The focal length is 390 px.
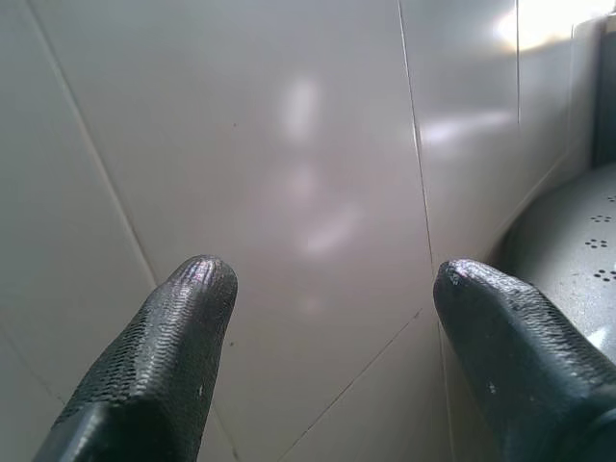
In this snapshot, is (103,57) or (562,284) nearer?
(103,57)

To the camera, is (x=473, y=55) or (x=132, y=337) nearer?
(x=132, y=337)

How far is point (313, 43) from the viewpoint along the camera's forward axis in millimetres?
191

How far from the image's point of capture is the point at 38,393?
0.421 feet

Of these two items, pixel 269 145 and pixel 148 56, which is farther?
pixel 269 145

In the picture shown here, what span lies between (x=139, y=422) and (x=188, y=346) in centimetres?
1.5

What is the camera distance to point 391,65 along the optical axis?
9.31 inches

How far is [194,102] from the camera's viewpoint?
153 mm

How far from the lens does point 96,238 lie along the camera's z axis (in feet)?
0.440

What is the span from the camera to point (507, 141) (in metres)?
0.381

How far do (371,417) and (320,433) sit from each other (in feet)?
0.179

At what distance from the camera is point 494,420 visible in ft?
0.241

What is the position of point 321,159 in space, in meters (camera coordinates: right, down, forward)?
(0.006, -0.038, 0.207)

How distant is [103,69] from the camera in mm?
128

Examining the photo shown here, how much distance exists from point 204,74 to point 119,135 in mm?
42

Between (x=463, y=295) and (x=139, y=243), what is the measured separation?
114mm

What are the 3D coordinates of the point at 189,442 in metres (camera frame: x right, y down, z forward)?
(-0.020, 0.035, 0.065)

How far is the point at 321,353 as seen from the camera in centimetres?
23.0

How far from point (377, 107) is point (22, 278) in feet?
0.632

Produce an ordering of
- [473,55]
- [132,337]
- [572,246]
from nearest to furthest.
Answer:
[132,337] < [473,55] < [572,246]

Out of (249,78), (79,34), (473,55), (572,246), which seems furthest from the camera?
(572,246)

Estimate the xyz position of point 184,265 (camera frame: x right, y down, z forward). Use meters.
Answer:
(-0.029, 0.008, 0.091)
